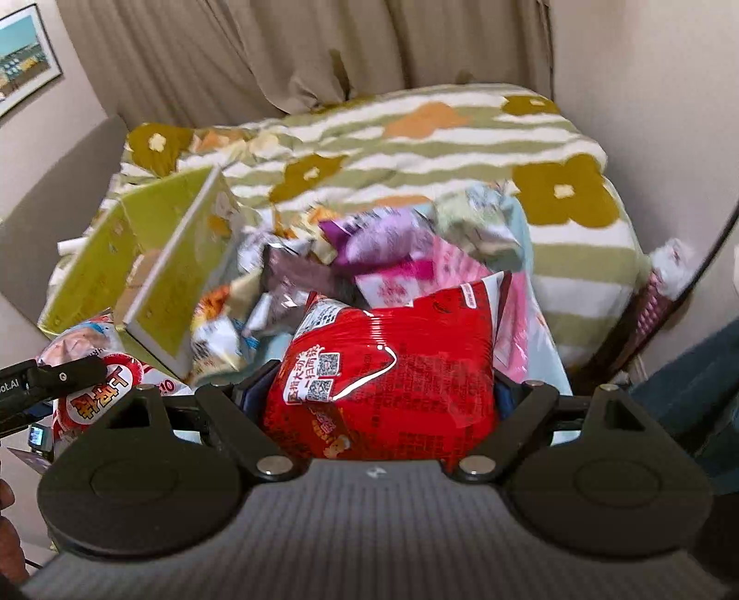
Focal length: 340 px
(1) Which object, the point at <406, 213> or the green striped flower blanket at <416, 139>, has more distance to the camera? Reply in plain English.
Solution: the green striped flower blanket at <416, 139>
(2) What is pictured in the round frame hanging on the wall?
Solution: The frame isn't round; it has straight edges and corners.
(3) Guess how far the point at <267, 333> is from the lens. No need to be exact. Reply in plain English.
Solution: Somewhere near 31 cm.
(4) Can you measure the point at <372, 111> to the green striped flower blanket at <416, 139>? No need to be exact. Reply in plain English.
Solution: About 28 cm, straight-line.
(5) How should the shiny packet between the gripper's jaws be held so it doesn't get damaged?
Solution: Grip it gently and evenly, since squeezing too hard could burst the packet or crush what's inside.
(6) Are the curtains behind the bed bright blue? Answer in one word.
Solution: No
